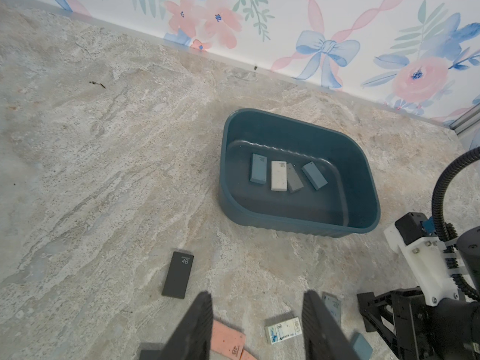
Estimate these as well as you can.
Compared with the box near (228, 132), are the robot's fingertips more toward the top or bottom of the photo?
Bottom.
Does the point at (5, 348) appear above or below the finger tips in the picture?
Below.
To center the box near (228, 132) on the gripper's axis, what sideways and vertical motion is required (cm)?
4.3 to the left and 3.8 down
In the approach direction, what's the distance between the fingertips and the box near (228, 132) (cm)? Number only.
25.9
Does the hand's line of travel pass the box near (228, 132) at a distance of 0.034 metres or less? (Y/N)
N.
